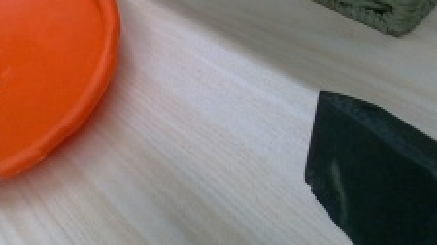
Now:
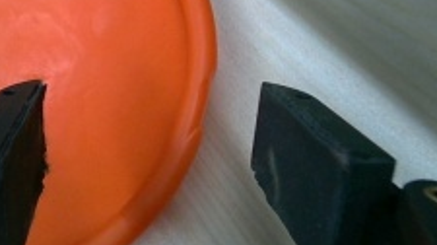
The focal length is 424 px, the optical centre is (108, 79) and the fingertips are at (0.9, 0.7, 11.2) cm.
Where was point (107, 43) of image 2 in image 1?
[56, 53]
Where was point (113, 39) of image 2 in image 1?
[59, 50]
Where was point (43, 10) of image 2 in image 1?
[12, 34]
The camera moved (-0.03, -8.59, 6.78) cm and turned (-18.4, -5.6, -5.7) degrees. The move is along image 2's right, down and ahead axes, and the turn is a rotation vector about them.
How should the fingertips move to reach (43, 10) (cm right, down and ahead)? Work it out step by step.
Same point in image 1: (12, 34)
Lens distortion: small
Without the rotation = (12, 34) rotated by (18.4, 5.6, 5.7) degrees = (61, -120)
Parallax in y = -120 - 10 = -130 px
Pixels from centre = -120 - 79 = -199 px
Depth = (focal length * move down - pixels from centre * move ahead) / parallax = (424 * (-8.59) - (-199) * 6.78) / (-130) = (-3642.16 - (-1349.22)) / (-130) = -2292.94 / (-130) = 17.6 cm
Right of the camera = (x - centre x) * depth / focal length = (43 - 108) * 17.6 / 424 = -2.7 cm
Down from the camera = (y - centre y) * depth / focal length = (10 - 79) * 17.6 / 424 = -2.9 cm
From the fingertips = (right, down, depth) - fingertips = (-2.7, -2.9, 17.6) - (0.9, 0.7, 11.2) = (-3.6, -3.6, 6.4) cm
Between the fingers? no
